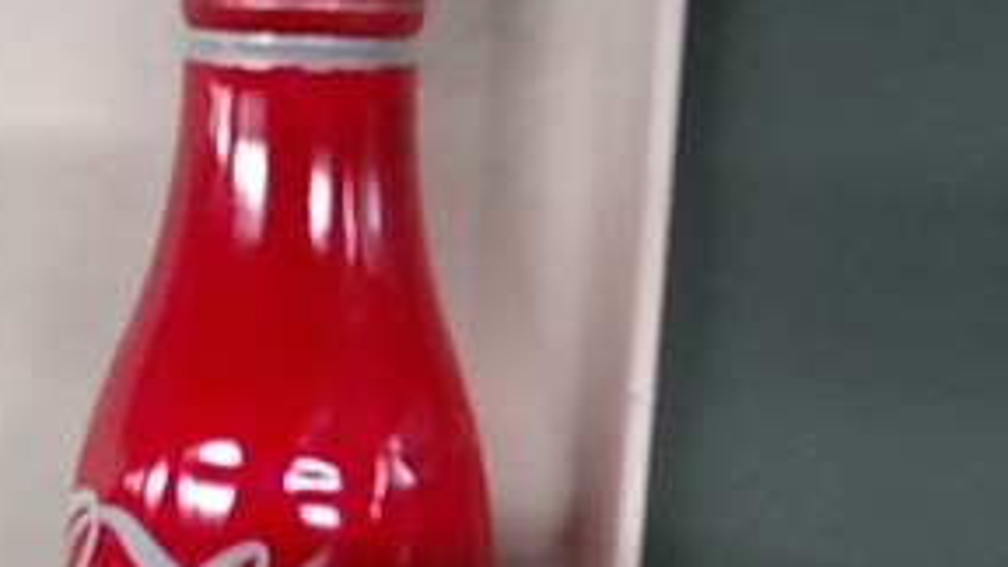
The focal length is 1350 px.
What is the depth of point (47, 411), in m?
0.205
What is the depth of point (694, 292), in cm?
18.9
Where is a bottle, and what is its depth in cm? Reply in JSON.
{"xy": [278, 558], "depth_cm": 15.2}
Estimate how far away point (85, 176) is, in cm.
20.0
